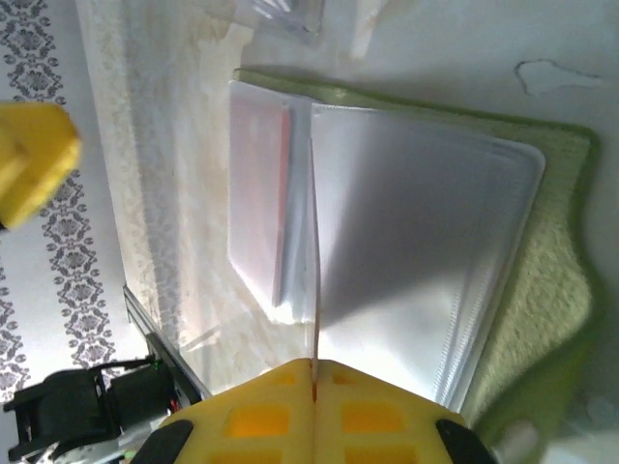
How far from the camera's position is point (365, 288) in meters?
0.134

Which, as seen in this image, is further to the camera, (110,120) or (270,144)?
(110,120)

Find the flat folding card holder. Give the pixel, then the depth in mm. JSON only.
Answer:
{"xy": [556, 319], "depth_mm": 85}

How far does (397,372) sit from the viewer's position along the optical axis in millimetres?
128

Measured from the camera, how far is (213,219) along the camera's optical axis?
253 millimetres

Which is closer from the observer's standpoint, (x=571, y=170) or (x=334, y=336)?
(x=571, y=170)

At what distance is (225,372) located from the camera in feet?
0.956

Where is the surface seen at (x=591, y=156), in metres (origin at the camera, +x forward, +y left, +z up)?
(0.074, -0.055, 0.016)

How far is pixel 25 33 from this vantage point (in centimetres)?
58.5

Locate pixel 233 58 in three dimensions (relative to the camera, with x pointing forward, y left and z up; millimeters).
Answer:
(188, 38, 88)

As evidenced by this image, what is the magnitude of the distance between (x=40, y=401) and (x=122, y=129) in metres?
0.304

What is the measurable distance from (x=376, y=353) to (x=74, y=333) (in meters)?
0.706

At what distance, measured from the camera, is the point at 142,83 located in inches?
13.27

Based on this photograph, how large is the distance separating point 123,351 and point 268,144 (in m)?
0.712

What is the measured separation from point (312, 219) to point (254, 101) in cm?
5.6

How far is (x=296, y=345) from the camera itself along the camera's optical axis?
18.8 cm

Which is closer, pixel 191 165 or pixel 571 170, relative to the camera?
pixel 571 170

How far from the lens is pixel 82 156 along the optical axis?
644 millimetres
